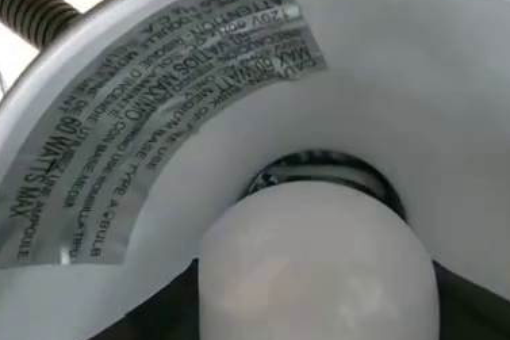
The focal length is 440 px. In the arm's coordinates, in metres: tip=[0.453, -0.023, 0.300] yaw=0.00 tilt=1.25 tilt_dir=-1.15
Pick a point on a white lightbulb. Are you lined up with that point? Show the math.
White lightbulb: pixel (319, 301)
Where the gripper would land if it went straight down: (19, 29)
Gap right in the picture: about -0.004 m
Gap up in the picture: about 0.024 m (measured in the arm's xy plane; from this camera angle, the point appears below the landing spot)
Picture right, in the arm's axes = (cos(yaw), sin(yaw)) = (cos(0.00), sin(0.00)) = (1.000, 0.000)
Picture up, in the arm's axes = (-sin(yaw), cos(yaw)) = (0.000, 1.000)
Move = gap right * picture right + gap up * picture up = -0.004 * (1.000, 0.000) + 0.024 * (0.000, 1.000) = (-0.004, 0.024) m
Target = tip + move = (0.453, -0.023) + (-0.004, 0.024) = (0.449, 0.001) m
Length of the move = sqrt((-0.004)^2 + 0.024^2) = 0.024 m
Lined up (within 0.02 m)? 0.024 >= 0.02, so no
